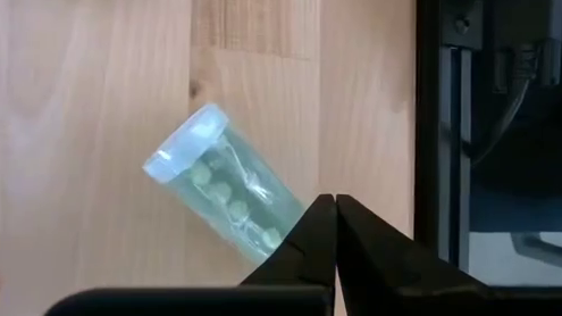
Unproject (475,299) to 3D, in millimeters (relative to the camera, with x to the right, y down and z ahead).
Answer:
(19, 13, 34)

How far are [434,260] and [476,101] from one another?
0.132 m

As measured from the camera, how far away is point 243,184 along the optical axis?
11.2 cm

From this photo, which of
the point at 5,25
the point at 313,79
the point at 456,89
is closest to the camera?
the point at 5,25

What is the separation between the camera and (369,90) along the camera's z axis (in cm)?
15.4

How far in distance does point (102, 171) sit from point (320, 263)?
0.080m

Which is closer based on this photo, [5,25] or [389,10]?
[5,25]

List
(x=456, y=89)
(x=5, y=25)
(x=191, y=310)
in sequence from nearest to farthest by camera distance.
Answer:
(x=191, y=310) < (x=5, y=25) < (x=456, y=89)

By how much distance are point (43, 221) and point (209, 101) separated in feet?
0.198

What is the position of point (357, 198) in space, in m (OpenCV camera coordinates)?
(0.032, 0.017, 0.152)

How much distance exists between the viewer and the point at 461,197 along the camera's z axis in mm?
173

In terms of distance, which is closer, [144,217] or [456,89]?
[144,217]

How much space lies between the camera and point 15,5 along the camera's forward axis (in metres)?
0.105

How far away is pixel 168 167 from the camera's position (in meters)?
0.105

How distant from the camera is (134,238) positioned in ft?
0.388

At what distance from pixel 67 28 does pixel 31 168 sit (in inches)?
1.66

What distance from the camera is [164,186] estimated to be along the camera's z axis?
4.79 inches

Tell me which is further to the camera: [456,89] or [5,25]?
[456,89]

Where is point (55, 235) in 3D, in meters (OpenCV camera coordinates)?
(-0.066, 0.023, 0.110)

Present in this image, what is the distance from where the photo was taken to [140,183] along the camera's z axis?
0.119m

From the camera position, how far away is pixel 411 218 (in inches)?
6.51
